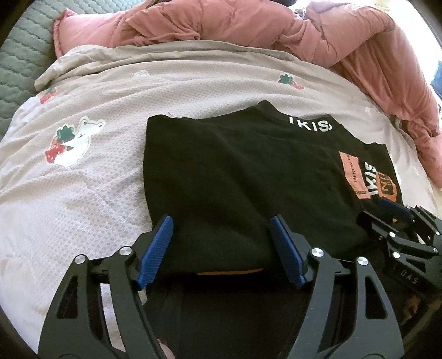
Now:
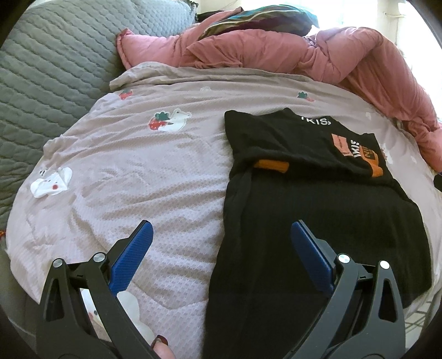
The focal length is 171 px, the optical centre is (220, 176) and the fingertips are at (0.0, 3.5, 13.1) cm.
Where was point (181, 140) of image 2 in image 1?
[73, 189]
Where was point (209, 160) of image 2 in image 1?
[110, 240]
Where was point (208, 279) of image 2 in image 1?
out of view
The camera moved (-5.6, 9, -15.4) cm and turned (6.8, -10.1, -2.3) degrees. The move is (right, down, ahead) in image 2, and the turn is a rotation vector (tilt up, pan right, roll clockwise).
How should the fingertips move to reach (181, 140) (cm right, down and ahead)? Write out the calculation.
Match in image 1: (73, 189)
Lens distortion: too large to triangulate
Depth by eye ≈ 30.2 cm
Right of the camera ≈ -7.2 cm
Down from the camera ≈ -6.5 cm
Offset = (right, down, depth) − fingertips = (-7.2, -6.5, 30.2) − (0.0, 3.5, 13.1) = (-7.2, -10.0, 17.1) cm
Is that point where the fingertips would close? no
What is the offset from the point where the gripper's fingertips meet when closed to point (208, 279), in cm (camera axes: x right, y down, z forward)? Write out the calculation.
Match in image 1: out of view, so can't triangulate
Depth by eye ≈ 13.7 cm
Right of the camera ≈ -1.1 cm
Down from the camera ≈ 9.6 cm
Offset = (right, down, depth) − fingertips = (-1.1, 9.6, 13.7) − (0.0, 3.5, 13.1) = (-1.1, 6.1, 0.6) cm
Is that point where the fingertips would close? no
